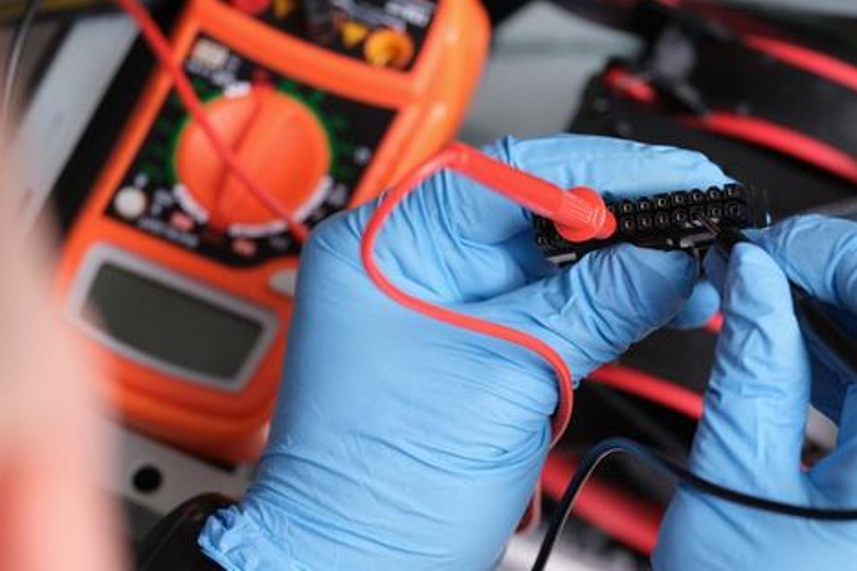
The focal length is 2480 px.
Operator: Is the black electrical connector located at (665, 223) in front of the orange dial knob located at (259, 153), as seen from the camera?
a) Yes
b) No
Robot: a
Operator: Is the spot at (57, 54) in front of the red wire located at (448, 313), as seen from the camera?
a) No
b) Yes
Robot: a
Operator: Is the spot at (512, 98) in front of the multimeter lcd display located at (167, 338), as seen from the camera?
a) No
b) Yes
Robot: a
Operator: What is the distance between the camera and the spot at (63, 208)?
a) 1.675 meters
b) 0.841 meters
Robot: b
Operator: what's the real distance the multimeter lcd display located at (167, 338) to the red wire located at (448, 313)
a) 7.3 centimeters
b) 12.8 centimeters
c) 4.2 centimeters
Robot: b
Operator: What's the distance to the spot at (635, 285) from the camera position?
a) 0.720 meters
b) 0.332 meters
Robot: a
